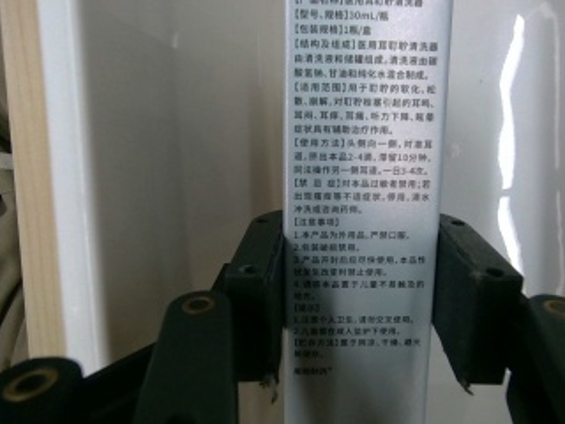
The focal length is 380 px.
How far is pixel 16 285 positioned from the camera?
0.322 metres

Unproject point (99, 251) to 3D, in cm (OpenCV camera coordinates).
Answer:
(-9.6, 2.1, 21.1)

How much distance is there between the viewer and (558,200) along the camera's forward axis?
0.165 meters

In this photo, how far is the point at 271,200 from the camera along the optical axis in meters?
0.191

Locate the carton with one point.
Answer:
[359,133]

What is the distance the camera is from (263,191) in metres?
0.192

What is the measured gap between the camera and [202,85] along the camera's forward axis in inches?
7.61

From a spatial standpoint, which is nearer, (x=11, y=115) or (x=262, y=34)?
(x=262, y=34)

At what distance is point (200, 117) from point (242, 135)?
0.023 m

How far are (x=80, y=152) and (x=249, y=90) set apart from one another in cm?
9.6

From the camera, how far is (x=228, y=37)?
0.189 meters

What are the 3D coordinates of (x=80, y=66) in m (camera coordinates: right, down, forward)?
(-0.103, -0.075, 0.205)

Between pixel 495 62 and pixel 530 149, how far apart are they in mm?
43

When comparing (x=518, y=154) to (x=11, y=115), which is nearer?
(x=518, y=154)

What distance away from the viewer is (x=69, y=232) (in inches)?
8.38

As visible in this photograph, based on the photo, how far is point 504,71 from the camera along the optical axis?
0.542 feet

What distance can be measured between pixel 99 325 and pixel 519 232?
220 millimetres
